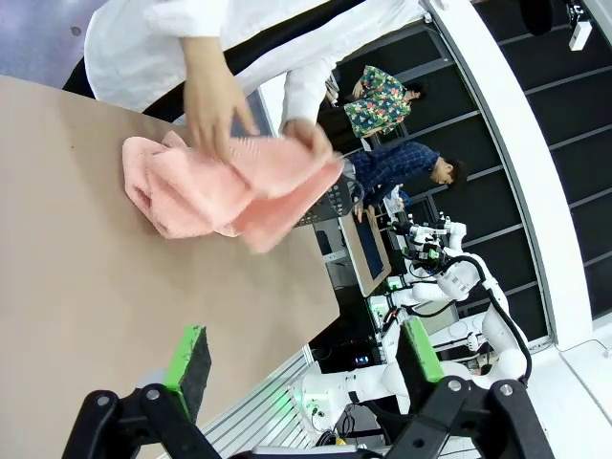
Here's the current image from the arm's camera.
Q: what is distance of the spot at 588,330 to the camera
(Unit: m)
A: 3.611 m
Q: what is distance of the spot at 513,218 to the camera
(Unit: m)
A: 4.291 m
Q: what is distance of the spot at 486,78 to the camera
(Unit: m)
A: 4.057 m
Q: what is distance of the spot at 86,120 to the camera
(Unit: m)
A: 0.481 m
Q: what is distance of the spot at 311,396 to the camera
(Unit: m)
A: 1.052 m
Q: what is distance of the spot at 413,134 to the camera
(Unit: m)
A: 4.760 m
